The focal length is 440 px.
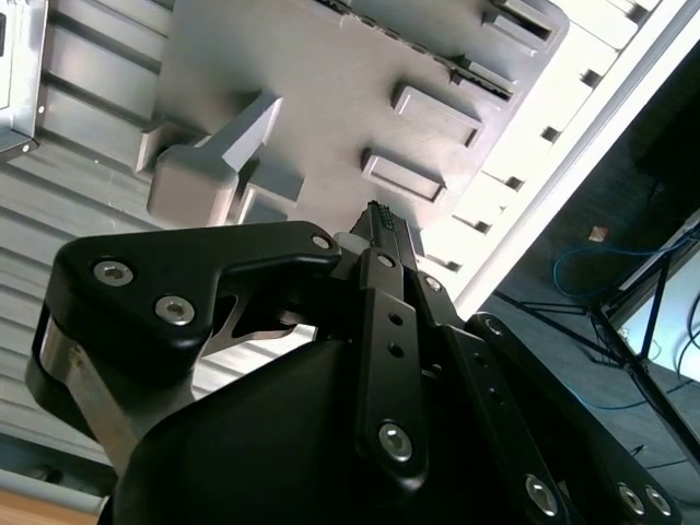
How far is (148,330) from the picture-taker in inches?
2.77

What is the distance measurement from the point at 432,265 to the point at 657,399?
946 millimetres

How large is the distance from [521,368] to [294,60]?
23.1cm

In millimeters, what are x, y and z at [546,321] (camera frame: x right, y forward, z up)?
(539, 1176, -169)

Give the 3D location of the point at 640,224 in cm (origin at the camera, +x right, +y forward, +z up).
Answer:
(83.1, 122.2, 9.8)

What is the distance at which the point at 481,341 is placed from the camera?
0.336 ft

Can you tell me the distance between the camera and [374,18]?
25.4cm

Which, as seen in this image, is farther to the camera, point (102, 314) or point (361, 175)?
point (361, 175)

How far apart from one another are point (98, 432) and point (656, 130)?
135.4 centimetres

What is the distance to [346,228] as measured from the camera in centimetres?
32.5

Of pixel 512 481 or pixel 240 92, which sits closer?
pixel 512 481

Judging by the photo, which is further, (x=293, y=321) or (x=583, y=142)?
(x=583, y=142)

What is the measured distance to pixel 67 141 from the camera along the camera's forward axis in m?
0.306

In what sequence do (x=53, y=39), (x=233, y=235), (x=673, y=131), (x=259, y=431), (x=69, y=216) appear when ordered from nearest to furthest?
1. (x=259, y=431)
2. (x=233, y=235)
3. (x=53, y=39)
4. (x=69, y=216)
5. (x=673, y=131)

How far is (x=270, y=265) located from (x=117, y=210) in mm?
284

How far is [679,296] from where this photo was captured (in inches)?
46.68

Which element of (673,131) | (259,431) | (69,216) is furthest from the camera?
(673,131)

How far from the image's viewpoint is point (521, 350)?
0.116m

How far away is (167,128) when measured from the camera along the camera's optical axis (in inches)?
11.05

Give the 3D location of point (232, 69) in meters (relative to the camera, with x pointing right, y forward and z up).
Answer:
(-0.073, 0.271, 0.119)

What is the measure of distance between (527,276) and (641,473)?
1.334 metres

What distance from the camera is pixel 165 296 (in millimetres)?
78

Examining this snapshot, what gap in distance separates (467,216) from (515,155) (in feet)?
0.177
